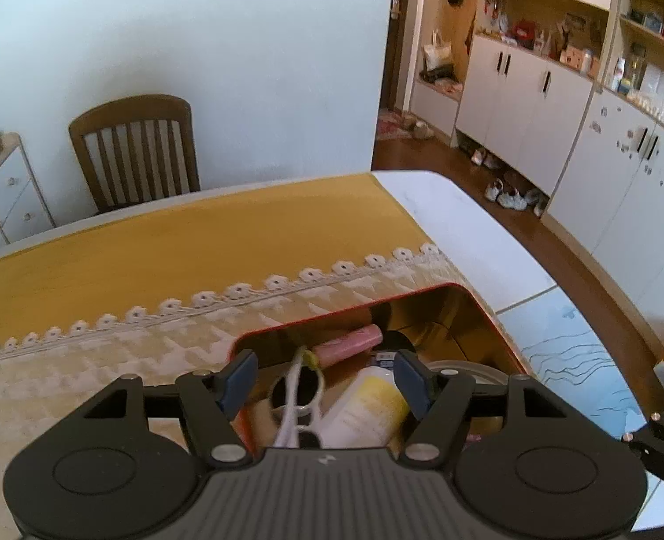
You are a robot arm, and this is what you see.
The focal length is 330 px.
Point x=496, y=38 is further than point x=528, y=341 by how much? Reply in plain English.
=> The depth of point x=496, y=38 exceeds that of point x=528, y=341 by 136.6 cm.
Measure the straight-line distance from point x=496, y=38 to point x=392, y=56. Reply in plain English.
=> Taking depth into account, point x=496, y=38 and point x=392, y=56 are 107.2 cm apart.
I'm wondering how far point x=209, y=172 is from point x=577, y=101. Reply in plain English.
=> From point x=577, y=101 to point x=209, y=172 it is 190.4 cm.
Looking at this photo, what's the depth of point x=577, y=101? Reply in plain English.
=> The range from the camera to point x=577, y=101 is 127.0 cm.
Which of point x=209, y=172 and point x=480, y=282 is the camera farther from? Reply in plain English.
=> Of point x=209, y=172 and point x=480, y=282, the more remote from the camera is point x=209, y=172.
